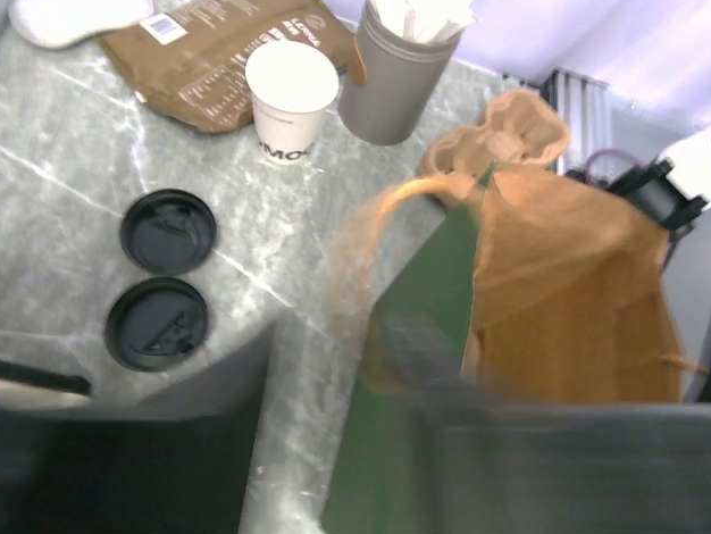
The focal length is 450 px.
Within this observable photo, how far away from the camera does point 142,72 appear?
0.501 meters

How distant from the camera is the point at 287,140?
1.549ft

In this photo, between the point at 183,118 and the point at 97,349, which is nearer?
the point at 97,349

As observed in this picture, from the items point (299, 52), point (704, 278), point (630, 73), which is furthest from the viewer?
point (630, 73)

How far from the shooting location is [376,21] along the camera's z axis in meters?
0.425

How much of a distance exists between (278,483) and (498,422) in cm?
40.5

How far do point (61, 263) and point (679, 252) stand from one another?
29.87 inches

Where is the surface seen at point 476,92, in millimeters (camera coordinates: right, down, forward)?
(175, -253, 642)

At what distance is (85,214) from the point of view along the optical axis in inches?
17.68

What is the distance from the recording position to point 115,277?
43.3cm

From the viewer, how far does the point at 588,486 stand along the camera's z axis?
0.030 m

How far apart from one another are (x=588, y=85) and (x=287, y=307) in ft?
1.974

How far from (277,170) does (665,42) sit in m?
0.581

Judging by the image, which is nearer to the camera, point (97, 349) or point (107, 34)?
point (97, 349)

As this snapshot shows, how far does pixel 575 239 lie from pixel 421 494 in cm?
23.3

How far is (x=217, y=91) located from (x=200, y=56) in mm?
49

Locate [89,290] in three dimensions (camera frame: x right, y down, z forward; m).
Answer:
(-0.255, 0.022, 0.423)

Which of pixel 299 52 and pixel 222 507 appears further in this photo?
pixel 299 52

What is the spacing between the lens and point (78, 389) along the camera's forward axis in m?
0.372

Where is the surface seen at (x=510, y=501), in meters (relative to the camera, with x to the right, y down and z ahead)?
(0.013, 0.020, 0.038)

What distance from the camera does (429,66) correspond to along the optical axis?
45.6 centimetres

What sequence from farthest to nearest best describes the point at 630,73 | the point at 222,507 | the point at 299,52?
the point at 630,73, the point at 299,52, the point at 222,507

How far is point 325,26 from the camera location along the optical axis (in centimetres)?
57.2
